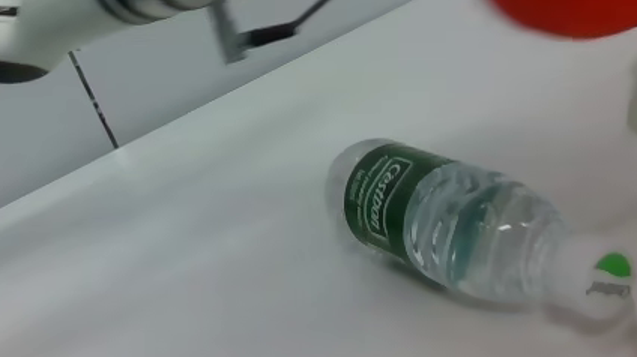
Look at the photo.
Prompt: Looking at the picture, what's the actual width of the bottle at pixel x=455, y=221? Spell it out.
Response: Six centimetres

